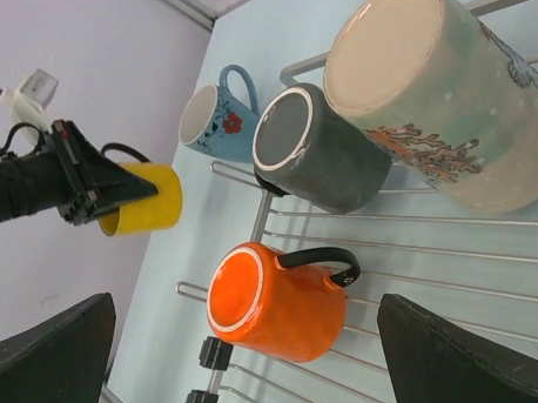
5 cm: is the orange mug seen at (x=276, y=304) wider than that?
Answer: Yes.
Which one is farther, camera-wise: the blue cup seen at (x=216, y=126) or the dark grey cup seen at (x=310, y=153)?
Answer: The blue cup.
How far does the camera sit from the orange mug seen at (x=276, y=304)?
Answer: Around 33.8 cm.
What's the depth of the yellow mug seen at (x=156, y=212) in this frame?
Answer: Around 54.2 cm.
